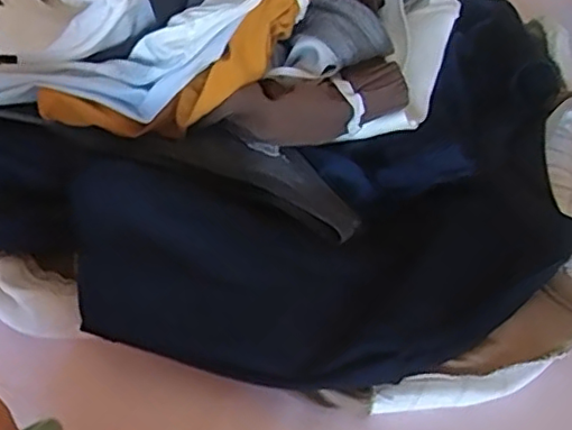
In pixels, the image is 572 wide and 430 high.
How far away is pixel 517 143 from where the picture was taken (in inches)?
18.91

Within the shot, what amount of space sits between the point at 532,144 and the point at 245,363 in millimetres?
285

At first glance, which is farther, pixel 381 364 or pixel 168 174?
pixel 168 174

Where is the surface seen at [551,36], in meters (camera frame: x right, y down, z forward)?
(0.226, -0.152, 0.546)

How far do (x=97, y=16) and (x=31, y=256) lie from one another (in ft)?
0.533

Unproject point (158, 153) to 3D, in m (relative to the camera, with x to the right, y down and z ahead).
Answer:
(-0.086, -0.042, 0.449)

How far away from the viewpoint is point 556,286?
0.409 meters

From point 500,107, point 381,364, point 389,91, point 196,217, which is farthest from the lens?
point 500,107

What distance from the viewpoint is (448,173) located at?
44.0 cm

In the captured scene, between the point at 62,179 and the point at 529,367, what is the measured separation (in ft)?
1.015

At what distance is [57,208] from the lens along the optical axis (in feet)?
1.414

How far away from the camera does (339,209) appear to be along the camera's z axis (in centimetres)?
42.5

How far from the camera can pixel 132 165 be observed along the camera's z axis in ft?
1.381

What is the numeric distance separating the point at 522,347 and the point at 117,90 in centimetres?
30.3

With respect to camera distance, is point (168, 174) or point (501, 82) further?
point (501, 82)

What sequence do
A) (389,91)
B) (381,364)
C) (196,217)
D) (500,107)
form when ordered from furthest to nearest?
(500,107) > (389,91) > (196,217) > (381,364)

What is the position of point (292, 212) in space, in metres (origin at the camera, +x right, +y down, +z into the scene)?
(0.004, -0.001, 0.411)

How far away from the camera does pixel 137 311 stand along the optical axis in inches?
14.06

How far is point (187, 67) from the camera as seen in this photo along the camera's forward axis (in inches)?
16.94

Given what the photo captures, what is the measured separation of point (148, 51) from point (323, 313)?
0.695 feet

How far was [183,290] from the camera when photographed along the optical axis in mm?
362

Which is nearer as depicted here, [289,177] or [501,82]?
[289,177]

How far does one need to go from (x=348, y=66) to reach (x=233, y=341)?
0.204 m
